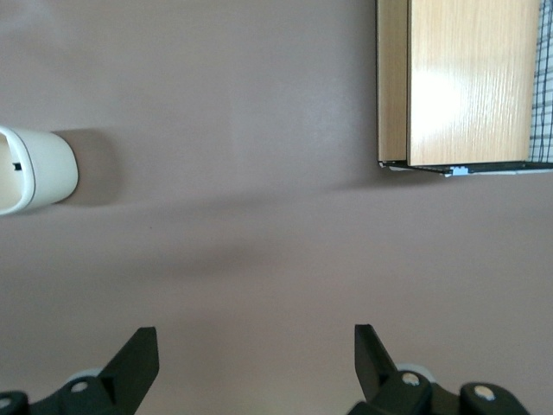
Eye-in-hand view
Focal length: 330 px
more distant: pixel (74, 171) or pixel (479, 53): pixel (74, 171)
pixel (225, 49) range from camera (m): 0.559
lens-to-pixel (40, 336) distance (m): 0.652
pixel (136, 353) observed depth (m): 0.119
